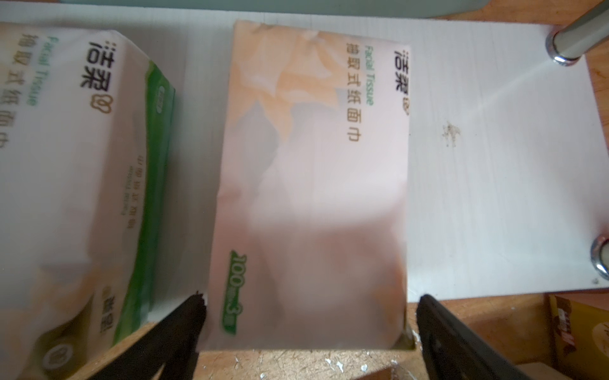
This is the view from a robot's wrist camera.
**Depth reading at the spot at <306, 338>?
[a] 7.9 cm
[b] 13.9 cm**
a

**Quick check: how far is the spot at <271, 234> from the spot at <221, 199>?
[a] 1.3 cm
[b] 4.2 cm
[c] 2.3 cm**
c

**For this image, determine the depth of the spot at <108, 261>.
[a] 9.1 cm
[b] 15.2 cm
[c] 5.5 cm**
a

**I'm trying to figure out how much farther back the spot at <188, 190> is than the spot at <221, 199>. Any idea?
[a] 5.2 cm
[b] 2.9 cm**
a

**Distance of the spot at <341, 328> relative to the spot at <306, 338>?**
1.3 cm.

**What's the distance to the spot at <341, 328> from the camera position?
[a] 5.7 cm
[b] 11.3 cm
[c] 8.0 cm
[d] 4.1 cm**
c

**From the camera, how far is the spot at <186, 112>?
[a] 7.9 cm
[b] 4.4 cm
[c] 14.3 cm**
c

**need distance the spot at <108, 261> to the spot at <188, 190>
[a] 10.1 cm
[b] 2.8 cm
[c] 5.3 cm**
c

